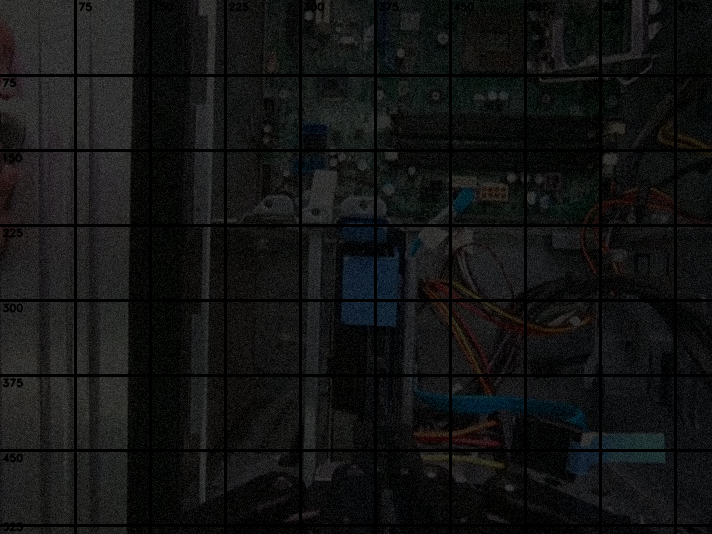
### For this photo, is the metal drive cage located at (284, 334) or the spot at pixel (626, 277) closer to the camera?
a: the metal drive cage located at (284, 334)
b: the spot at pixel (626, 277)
b

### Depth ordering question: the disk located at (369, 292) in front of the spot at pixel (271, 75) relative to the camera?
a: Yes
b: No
a

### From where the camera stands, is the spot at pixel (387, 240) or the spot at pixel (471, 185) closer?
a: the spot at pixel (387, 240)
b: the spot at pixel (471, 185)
a

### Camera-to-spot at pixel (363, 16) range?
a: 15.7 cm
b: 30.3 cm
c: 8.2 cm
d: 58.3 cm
b

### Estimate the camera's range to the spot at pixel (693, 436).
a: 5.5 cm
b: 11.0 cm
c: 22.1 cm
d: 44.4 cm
c

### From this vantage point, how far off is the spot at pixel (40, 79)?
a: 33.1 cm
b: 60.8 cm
a

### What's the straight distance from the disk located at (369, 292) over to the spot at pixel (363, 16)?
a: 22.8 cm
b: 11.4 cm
a

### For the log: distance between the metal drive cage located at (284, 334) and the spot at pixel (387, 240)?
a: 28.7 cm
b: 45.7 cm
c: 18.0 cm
c

